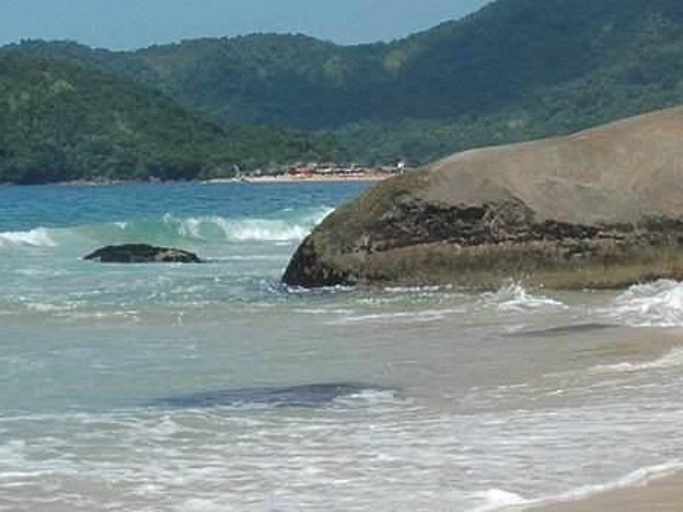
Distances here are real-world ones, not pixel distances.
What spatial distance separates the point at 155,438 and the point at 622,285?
7.75m

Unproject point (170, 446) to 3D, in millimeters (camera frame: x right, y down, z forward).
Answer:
(-539, 599, 6152)

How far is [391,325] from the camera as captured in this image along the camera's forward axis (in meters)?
11.0

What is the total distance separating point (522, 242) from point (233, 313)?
255cm

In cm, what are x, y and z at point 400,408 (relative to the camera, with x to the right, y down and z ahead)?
(20, 54, 703)

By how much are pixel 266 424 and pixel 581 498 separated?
1780 mm

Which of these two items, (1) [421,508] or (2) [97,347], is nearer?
(1) [421,508]

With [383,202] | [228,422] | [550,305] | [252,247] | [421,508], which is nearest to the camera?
[421,508]

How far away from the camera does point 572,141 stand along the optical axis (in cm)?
1433

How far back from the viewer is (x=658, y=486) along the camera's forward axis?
5.20 meters

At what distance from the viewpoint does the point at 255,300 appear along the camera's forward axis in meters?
13.8

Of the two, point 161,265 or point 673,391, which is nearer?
point 673,391

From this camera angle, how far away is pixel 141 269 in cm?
1929

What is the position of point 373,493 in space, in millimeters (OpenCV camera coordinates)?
(81, 620, 5159)

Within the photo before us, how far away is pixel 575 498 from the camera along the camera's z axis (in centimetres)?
505

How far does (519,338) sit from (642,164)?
173 inches

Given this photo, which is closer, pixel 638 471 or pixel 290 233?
pixel 638 471

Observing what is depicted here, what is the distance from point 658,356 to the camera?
28.1ft

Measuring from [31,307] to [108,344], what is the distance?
3.45m

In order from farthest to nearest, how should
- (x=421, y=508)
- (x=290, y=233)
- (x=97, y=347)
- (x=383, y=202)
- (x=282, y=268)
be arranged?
(x=290, y=233) → (x=282, y=268) → (x=383, y=202) → (x=97, y=347) → (x=421, y=508)

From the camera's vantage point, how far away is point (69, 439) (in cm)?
636

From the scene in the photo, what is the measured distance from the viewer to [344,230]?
1489 cm

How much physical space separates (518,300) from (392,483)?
756 centimetres
